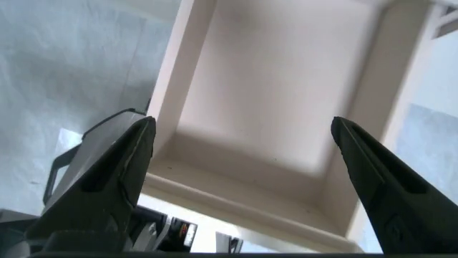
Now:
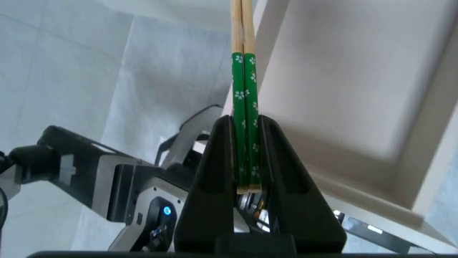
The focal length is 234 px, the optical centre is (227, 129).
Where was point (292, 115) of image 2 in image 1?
[223, 128]
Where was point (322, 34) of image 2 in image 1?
[255, 38]
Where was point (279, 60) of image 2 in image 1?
[207, 63]
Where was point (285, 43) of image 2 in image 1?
[215, 44]
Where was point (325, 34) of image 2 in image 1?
[258, 38]
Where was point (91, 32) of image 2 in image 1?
out of view
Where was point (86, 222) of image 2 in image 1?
out of view
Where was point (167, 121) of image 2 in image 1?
[64, 122]
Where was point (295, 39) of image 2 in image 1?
[226, 40]
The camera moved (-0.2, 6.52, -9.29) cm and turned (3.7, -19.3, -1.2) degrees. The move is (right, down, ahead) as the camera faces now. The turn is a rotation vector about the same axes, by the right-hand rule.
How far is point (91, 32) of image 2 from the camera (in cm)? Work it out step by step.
Match in image 1: out of view, so can't triangulate
Depth ≈ 103.9 cm
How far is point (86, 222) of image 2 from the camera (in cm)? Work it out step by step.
Match in image 1: out of view, so can't triangulate
Depth ≈ 132.3 cm
